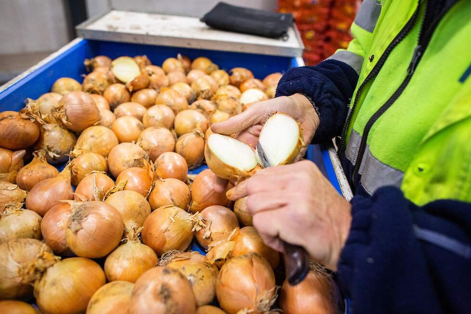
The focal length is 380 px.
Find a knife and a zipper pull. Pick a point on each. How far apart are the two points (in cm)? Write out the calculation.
Knife: pixel (289, 249), depth ~ 47.1 cm
Zipper pull: pixel (414, 59), depth ~ 56.2 cm
Gap in the image plane ~ 32.5 cm
Depth gap = 56.2 - 47.1 = 9.1 cm
Distance = sqrt(gap in the image plane**2 + depth gap**2) = sqrt(32.5**2 + 9.1**2) = 33.7 cm
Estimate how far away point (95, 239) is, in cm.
59.4
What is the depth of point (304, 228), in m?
0.464
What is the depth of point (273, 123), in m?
0.666
